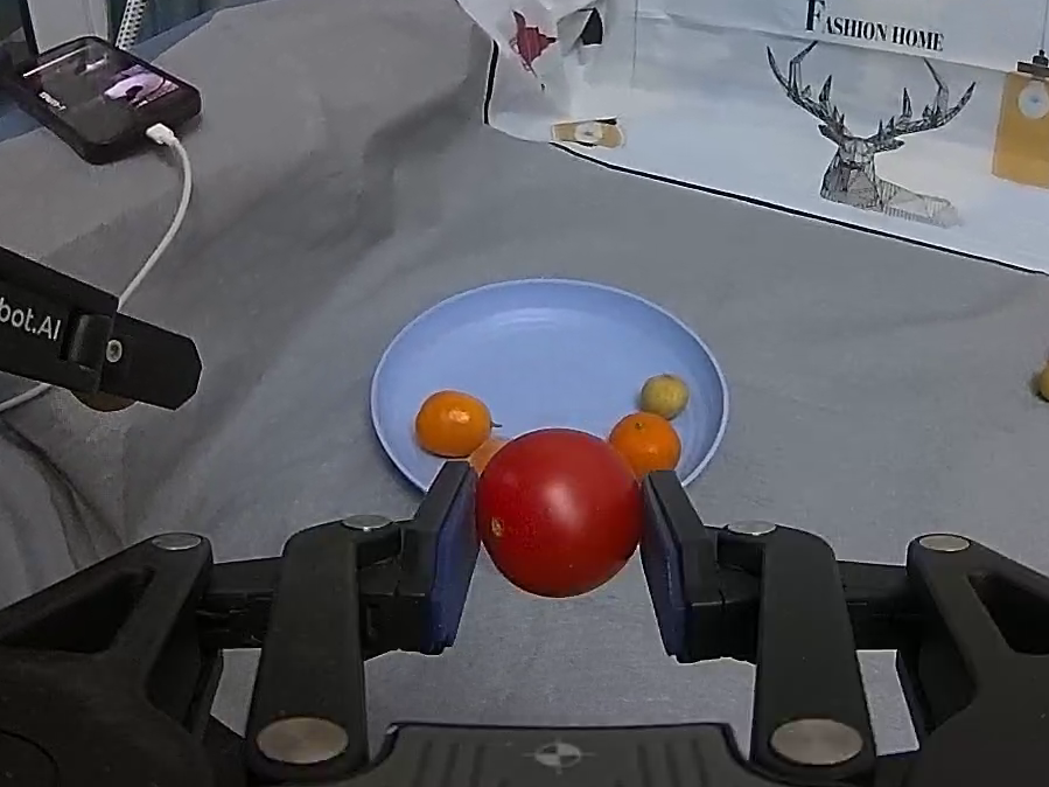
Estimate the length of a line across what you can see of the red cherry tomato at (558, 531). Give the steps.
Physical size ≈ 2.6 cm
Endpoints: (558, 429), (558, 597)
Size in the image = 597 − 429 = 168 px
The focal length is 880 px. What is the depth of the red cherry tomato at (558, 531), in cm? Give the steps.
Depth = focal length × physical size / size in the image = 880 × 2.6 / 168 = 13.6 cm
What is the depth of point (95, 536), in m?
0.373
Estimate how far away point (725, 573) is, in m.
0.098
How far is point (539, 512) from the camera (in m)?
0.124
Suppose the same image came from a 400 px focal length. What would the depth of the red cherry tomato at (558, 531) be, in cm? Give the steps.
Depth = focal length × physical size / size in the image = 400 × 2.6 / 168 = 6.2 cm
